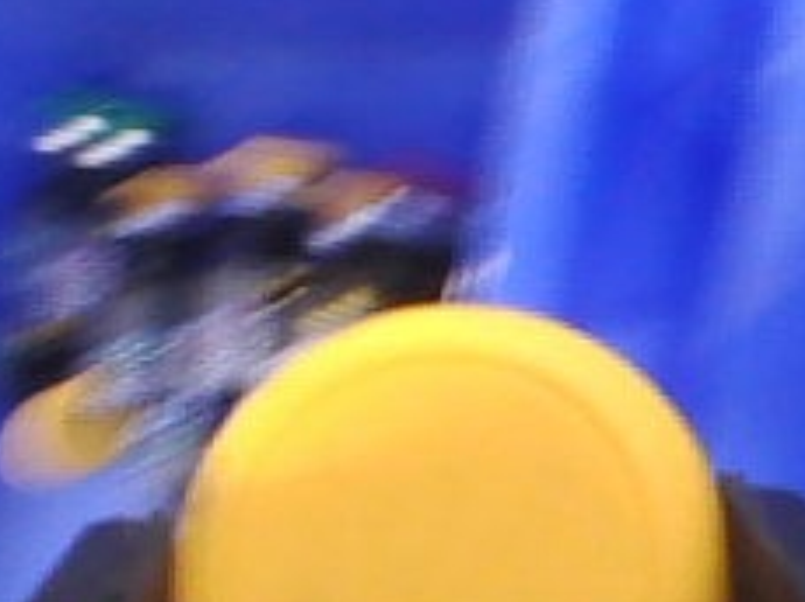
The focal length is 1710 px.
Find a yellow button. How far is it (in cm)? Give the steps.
Position in the image: (449, 551)
Edge pixels: (176, 596), (726, 596)
Size in pixels = 726 − 176 = 550 px
Actual size ≈ 3.1 cm
Distance from the camera = focal length × actual size / size in pixels = 1710 × 3.1 / 550 = 9.6 cm
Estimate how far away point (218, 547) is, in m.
0.098
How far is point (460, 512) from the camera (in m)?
0.096
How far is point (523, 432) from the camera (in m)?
0.097
